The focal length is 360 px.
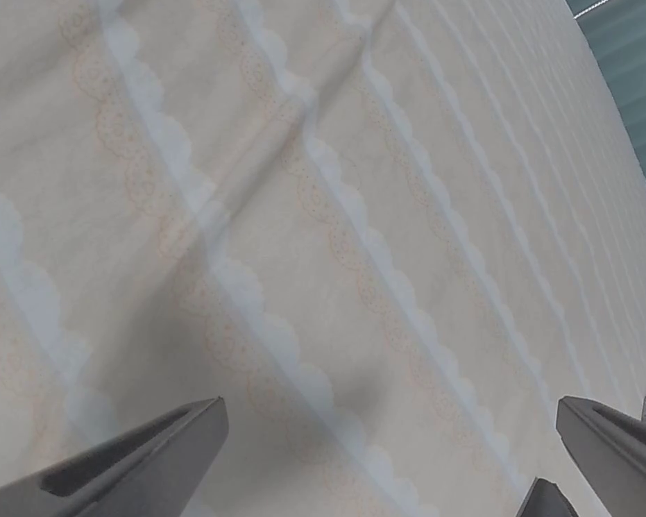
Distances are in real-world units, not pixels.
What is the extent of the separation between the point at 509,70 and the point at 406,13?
0.184 meters

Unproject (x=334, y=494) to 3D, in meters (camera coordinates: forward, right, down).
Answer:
(0.159, 0.002, 0.115)

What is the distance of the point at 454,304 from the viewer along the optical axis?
22.8 centimetres

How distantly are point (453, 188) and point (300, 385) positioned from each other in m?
0.175

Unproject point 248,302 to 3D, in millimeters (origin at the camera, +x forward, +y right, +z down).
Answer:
(157, -33, 19)

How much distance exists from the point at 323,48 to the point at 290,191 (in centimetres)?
9.9

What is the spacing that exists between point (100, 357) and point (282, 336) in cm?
7.5

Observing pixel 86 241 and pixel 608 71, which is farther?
pixel 608 71

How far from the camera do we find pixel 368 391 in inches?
7.14

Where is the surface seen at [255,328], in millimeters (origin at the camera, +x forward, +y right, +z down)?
(157, -30, 30)

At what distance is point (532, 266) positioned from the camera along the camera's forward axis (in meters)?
0.295

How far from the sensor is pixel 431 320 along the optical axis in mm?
213

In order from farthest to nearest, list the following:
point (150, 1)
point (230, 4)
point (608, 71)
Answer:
point (608, 71), point (230, 4), point (150, 1)

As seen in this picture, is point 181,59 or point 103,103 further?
point 181,59

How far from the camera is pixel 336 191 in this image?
0.193 meters

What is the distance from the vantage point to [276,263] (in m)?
0.167

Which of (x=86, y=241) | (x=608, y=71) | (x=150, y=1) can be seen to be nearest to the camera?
(x=86, y=241)

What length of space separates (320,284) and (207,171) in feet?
0.245

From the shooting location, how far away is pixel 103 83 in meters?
0.135

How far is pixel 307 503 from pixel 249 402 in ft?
0.187

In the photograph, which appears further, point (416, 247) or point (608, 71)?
point (608, 71)

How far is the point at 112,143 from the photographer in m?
0.136

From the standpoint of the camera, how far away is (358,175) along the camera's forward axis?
0.666 ft
